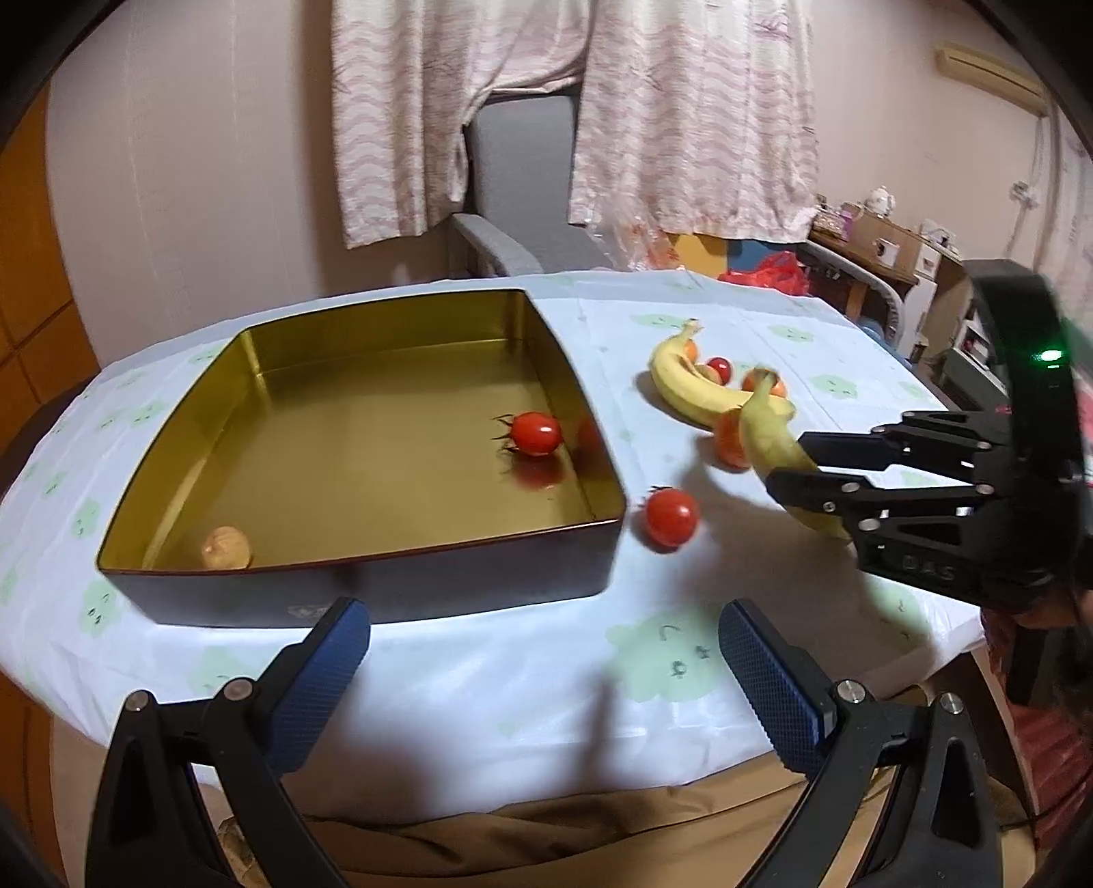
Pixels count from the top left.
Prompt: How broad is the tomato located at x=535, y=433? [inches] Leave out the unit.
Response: 1.3

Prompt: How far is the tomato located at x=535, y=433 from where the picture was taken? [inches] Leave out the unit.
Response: 9.8

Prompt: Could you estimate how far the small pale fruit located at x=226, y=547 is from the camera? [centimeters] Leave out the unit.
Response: 16.9

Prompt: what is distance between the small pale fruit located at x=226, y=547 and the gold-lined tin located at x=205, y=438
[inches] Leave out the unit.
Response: 5.8

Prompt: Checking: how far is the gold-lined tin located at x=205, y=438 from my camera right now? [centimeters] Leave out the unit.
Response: 25.0

